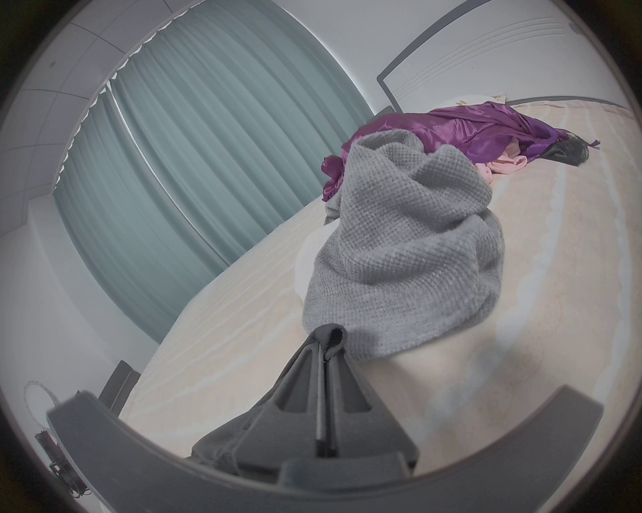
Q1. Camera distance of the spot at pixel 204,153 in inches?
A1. 40

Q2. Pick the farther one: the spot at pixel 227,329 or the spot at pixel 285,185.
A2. spot at pixel 285,185

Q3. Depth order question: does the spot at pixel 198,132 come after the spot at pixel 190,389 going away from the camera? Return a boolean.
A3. true

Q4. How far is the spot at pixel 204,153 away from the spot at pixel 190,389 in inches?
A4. 57

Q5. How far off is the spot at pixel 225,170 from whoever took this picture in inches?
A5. 44

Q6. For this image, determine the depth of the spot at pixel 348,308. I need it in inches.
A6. 5

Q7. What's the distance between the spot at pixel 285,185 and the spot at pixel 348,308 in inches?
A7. 51

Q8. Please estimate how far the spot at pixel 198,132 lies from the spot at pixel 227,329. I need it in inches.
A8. 57

